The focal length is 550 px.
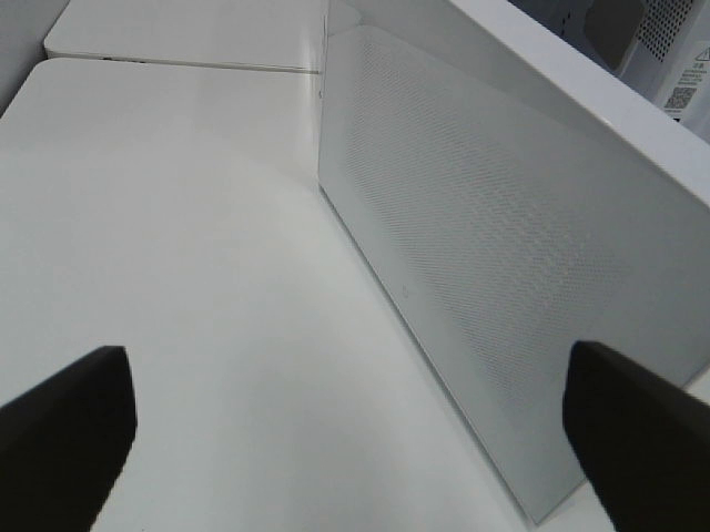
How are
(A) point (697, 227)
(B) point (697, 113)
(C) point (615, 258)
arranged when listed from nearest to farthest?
(A) point (697, 227) → (C) point (615, 258) → (B) point (697, 113)

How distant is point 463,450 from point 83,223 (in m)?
0.368

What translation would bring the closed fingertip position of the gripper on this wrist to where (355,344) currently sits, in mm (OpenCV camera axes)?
(2, 47, 300)

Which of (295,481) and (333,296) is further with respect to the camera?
(333,296)

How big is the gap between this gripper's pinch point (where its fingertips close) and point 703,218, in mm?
134

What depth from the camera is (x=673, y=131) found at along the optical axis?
20.2 centimetres

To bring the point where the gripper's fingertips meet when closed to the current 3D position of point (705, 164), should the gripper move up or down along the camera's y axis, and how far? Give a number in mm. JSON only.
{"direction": "up", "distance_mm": 58}

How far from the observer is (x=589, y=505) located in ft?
1.152

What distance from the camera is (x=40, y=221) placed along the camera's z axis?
1.595 ft

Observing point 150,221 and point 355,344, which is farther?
point 150,221

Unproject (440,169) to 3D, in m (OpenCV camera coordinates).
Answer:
(0.052, -0.043, 0.323)

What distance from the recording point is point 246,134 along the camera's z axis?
59.4 centimetres

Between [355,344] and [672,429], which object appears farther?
[355,344]

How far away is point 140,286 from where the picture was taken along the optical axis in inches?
17.51

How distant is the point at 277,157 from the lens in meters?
0.569

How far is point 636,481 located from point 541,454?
23.2 cm

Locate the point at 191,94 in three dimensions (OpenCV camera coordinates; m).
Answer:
(-0.187, -0.170, 0.637)

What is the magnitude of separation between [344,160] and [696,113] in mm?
311

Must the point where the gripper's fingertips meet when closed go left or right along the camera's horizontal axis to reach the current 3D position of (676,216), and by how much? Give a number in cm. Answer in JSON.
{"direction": "right", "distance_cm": 11.0}

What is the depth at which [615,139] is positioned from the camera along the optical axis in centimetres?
20.2

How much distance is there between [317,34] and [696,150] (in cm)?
63.8

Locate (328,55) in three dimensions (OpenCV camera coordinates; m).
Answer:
(-0.019, -0.146, 0.432)

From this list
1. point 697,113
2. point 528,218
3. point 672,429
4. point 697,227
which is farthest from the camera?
point 697,113

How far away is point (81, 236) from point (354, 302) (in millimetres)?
244

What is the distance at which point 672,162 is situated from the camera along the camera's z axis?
0.622ft

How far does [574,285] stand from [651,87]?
0.315 metres

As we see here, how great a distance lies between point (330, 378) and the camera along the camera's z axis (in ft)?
1.310
